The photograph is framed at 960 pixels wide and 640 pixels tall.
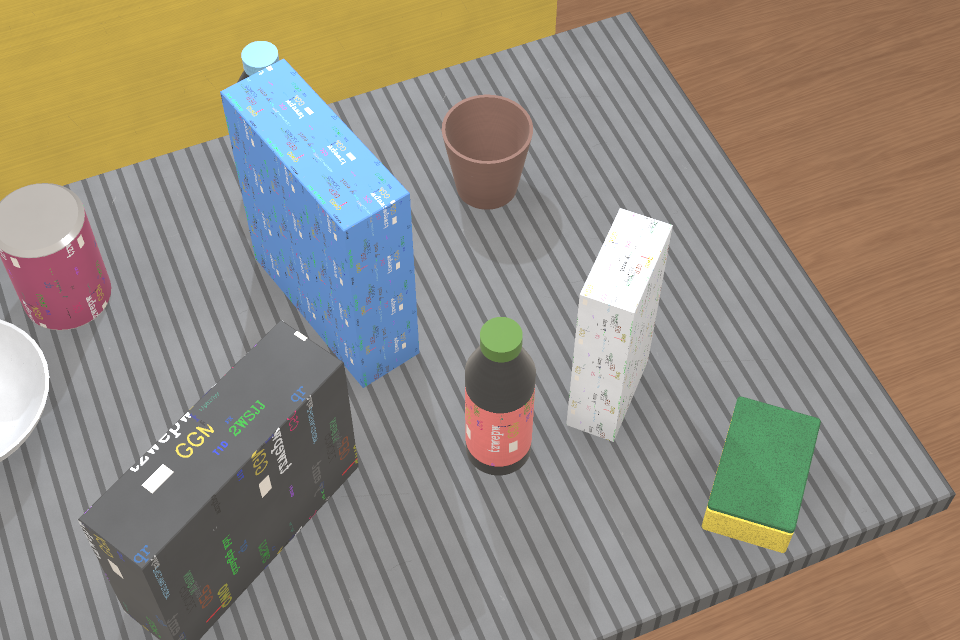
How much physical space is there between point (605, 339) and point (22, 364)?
47.5 cm

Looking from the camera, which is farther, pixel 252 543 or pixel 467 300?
pixel 467 300

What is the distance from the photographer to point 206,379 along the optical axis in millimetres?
1186

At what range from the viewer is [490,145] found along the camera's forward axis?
51.04 inches

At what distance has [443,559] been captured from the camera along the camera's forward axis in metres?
1.098

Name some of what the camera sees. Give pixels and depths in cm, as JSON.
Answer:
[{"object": "cup", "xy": [487, 140], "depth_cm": 129.2}]

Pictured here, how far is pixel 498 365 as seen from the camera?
1027mm

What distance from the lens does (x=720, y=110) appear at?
228.3 centimetres

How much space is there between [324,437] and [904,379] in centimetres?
118.0

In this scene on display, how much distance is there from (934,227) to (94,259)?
1.390m

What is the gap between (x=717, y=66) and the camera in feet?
7.662

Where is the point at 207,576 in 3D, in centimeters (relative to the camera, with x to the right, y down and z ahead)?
(-19.0, 17.9, 101.4)

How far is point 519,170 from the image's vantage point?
4.108 ft

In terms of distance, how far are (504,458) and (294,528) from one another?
168 mm

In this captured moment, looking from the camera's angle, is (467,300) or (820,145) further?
(820,145)

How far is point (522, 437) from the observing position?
110.1 centimetres

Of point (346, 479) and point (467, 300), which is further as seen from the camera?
point (467, 300)

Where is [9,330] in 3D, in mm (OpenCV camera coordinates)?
(-376, 8, 1163)
